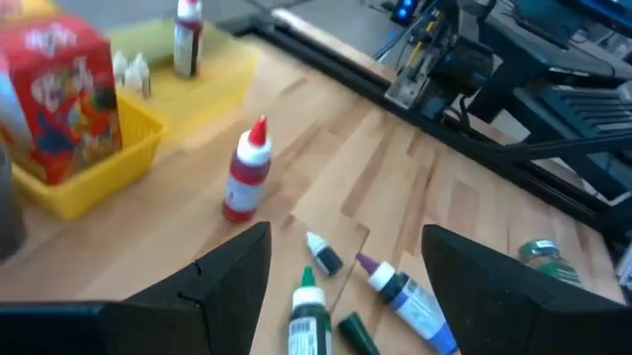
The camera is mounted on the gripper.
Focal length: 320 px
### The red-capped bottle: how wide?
33 millimeters

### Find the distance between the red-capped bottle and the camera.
271 millimeters

